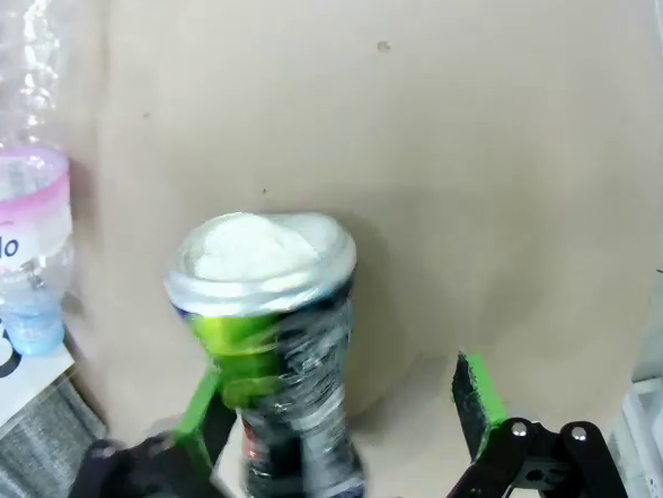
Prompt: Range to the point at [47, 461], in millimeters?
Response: 179 millimeters

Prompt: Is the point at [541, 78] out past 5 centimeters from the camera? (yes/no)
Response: yes

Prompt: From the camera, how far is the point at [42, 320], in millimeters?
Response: 157 millimeters

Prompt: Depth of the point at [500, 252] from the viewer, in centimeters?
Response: 13.2 centimeters

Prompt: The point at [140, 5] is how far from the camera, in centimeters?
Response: 11.4 centimeters

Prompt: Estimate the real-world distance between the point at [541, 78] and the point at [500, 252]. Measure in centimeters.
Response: 6.0 centimeters

